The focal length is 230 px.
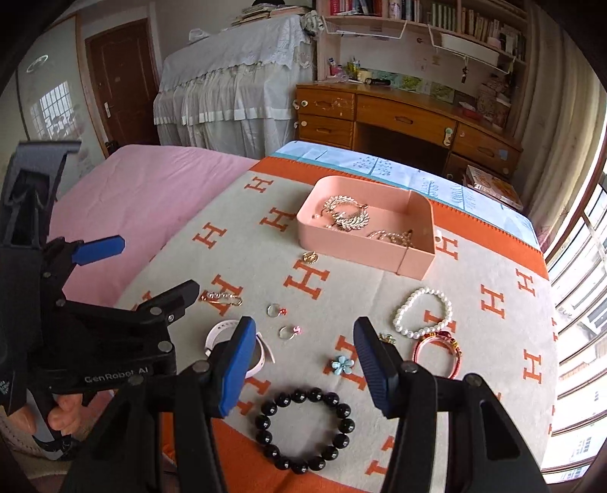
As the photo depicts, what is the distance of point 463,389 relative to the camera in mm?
61

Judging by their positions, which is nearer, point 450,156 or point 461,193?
point 461,193

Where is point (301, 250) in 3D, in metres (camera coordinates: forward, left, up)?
(0.309, 0.003, 0.014)

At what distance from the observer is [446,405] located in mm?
61

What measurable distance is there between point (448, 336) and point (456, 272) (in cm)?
10.8

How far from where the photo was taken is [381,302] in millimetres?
255

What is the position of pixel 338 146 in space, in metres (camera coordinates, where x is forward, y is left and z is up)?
(1.143, -0.186, 0.626)

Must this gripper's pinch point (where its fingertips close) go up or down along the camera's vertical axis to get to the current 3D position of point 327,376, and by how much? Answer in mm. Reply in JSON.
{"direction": "down", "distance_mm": 75}

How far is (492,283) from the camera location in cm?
25.6

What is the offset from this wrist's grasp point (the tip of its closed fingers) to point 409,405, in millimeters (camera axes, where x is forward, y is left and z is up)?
(-72, -32, -9)

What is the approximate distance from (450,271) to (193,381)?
1.050 ft

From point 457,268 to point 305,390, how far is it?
0.257 meters

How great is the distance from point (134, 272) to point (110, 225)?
0.322 meters

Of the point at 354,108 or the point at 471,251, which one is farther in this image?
the point at 354,108

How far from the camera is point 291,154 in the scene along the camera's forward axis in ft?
1.656

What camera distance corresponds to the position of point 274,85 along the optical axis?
1003 millimetres

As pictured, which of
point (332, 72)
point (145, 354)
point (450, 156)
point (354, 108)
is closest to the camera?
point (145, 354)

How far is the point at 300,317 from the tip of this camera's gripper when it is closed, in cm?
12.1

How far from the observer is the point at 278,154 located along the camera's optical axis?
0.503 metres

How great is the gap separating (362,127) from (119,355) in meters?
1.301

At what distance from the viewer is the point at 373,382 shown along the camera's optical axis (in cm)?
8.3

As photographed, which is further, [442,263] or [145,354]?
[442,263]

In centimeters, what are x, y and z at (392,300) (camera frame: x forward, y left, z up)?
(25.5, -10.2, -4.6)

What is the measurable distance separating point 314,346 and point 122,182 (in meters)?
1.135

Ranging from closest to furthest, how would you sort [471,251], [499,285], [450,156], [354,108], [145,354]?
[145,354], [499,285], [471,251], [450,156], [354,108]

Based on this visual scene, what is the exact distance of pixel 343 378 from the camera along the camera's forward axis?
20.3 centimetres

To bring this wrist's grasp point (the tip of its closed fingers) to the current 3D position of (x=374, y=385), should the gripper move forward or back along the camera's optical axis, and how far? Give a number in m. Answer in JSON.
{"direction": "back", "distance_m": 0.048}
